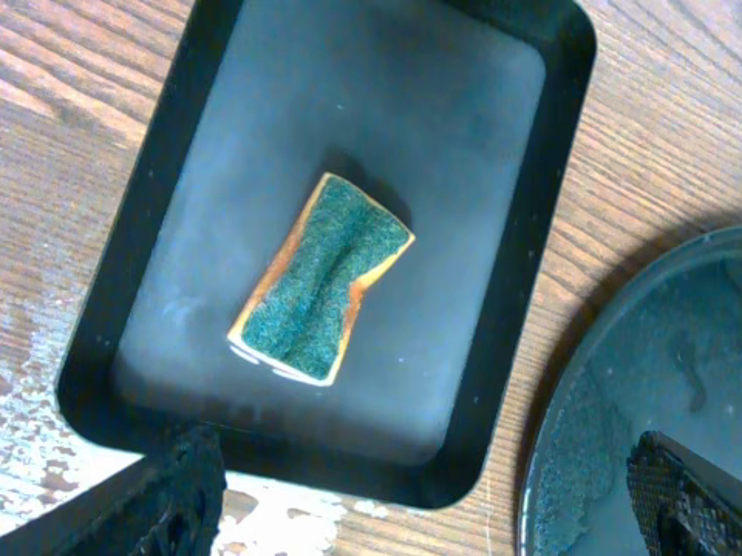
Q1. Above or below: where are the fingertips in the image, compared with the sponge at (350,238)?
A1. below

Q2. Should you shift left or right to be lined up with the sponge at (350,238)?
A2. left

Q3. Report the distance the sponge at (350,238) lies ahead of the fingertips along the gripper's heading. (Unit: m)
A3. 0.151 m

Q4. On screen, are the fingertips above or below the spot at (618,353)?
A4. below

